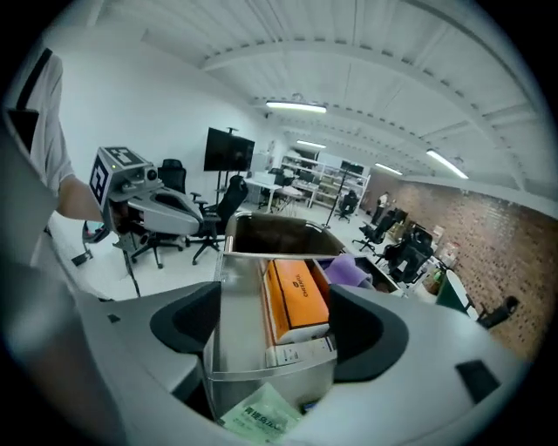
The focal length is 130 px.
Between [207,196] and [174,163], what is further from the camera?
[207,196]

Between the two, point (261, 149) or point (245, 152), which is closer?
point (245, 152)

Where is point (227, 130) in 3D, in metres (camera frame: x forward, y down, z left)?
(2.387, -1.951, 1.052)

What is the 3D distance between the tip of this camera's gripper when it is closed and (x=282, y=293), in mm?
128

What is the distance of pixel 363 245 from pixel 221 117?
434.7 cm

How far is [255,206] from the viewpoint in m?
3.662

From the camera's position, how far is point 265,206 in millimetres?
3847

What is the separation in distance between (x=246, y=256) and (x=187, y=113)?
2.626 metres

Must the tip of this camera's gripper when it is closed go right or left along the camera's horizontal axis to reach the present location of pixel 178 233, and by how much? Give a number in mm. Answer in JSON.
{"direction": "left", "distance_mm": 119}

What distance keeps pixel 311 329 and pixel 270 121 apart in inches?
182.11

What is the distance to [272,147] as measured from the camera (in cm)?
388.7

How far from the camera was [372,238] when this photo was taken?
2471 millimetres

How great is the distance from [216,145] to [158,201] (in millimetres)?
2193

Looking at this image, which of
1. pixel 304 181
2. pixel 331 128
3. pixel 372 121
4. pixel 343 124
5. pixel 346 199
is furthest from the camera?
pixel 304 181

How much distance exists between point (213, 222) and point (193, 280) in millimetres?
737

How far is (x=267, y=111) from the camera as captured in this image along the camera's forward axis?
311.4 cm

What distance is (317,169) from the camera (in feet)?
14.668

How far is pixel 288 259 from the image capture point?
0.297 metres

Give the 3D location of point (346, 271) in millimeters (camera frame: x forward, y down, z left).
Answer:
(280, 120, -167)

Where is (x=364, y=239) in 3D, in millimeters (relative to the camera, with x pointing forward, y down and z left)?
(3246, 524, -2441)

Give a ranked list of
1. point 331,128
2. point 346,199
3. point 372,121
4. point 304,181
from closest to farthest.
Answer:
point 372,121 < point 331,128 < point 346,199 < point 304,181

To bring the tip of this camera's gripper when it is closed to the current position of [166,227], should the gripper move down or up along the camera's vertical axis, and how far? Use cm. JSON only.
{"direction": "up", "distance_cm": 4.5}

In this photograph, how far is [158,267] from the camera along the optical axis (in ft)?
4.106

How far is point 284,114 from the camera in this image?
3147mm

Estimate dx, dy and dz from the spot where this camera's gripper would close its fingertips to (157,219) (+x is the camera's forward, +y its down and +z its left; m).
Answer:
(0.020, -0.055, 0.137)

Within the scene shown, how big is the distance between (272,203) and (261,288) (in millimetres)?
3668
